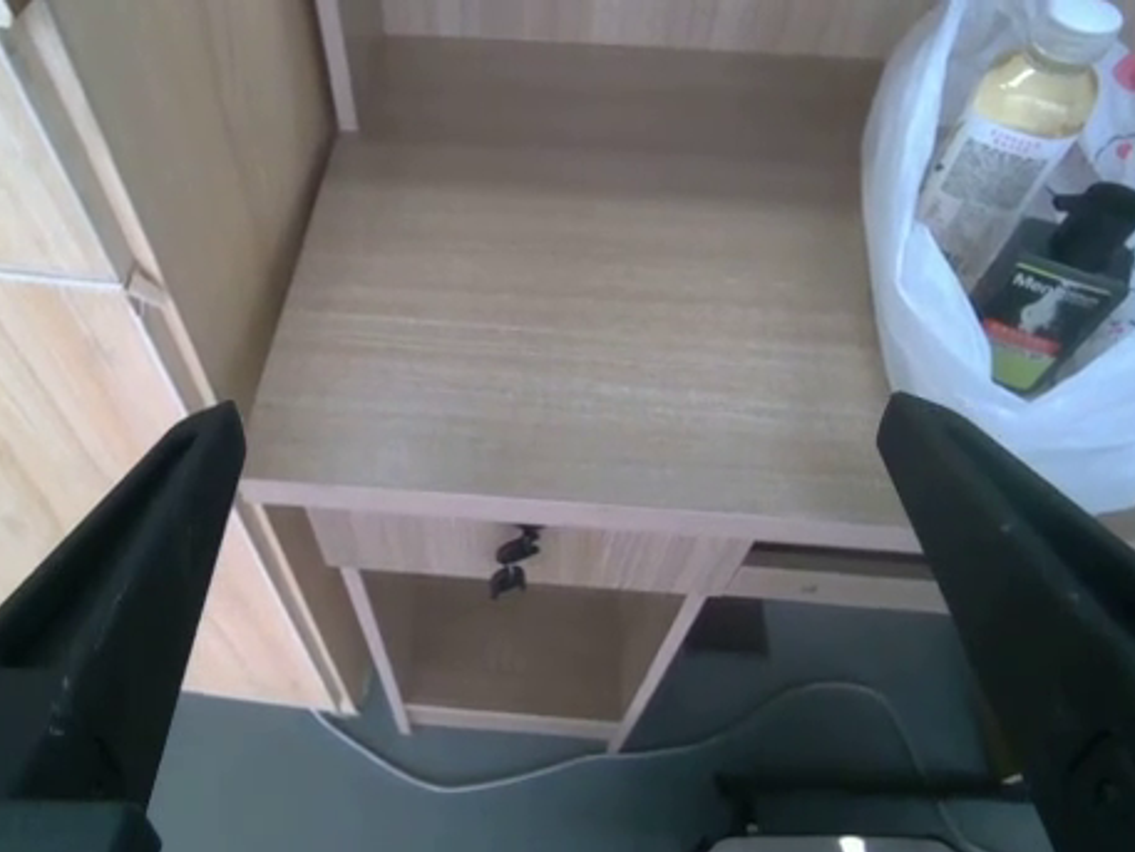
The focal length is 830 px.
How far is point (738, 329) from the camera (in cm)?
54.9
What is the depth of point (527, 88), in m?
0.695
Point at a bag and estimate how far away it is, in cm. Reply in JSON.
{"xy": [1091, 433], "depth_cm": 40.6}
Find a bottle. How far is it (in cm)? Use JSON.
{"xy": [1036, 95], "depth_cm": 45.7}
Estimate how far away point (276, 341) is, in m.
0.543
